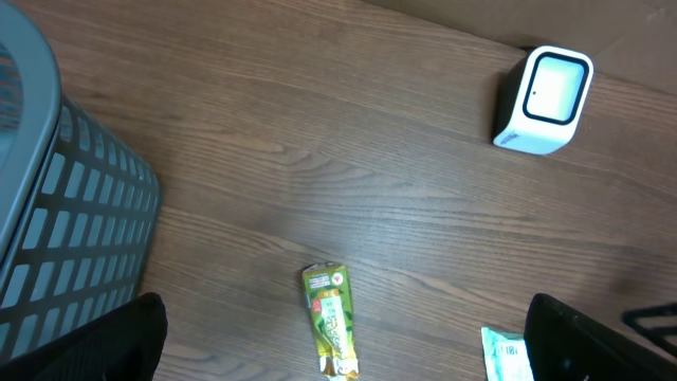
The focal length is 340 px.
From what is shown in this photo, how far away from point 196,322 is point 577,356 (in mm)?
452

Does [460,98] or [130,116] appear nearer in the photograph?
[130,116]

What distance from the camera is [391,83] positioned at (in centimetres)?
50.5

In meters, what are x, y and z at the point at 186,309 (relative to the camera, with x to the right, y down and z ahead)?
(-0.196, 0.150, 0.435)

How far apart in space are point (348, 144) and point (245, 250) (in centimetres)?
20.0

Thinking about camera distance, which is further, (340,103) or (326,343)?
(340,103)

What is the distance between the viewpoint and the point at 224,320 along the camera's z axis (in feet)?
1.434

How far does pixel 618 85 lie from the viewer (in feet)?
1.758

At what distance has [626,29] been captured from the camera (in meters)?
0.450

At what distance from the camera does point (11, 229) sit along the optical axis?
0.586 feet

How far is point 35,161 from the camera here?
185 mm

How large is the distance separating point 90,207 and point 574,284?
1.912ft

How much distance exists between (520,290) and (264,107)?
439 mm

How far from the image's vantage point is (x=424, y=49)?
51.8cm

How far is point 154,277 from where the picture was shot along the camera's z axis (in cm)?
43.8

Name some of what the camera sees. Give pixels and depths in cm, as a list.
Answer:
- green packet [330,333]: 40.1 cm
- grey-blue slatted basket [63,212]: 23.7 cm
- white barcode scanner [545,97]: 44.1 cm

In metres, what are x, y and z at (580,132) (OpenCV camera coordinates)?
(0.365, -0.090, 0.518)

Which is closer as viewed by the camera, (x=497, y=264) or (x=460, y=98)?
(x=497, y=264)
